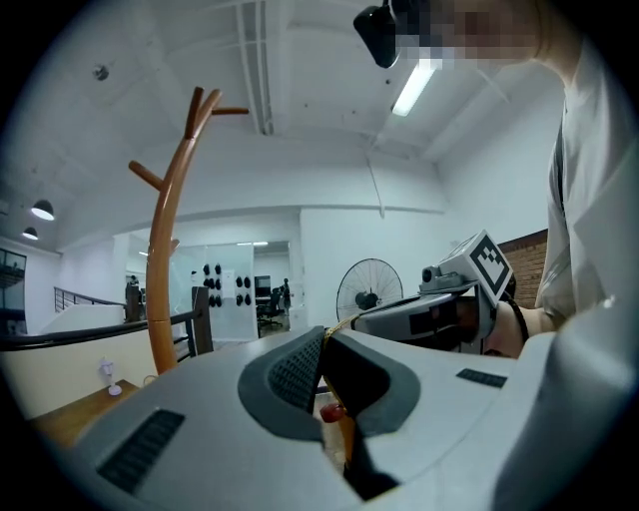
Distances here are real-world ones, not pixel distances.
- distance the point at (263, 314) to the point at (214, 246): 8.2 feet.
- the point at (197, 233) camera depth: 10.7 feet.
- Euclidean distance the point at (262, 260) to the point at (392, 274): 20.7 feet.
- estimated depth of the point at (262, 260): 22.0 feet.
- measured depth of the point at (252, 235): 11.4 feet.
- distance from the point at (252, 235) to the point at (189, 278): 6.8 feet.
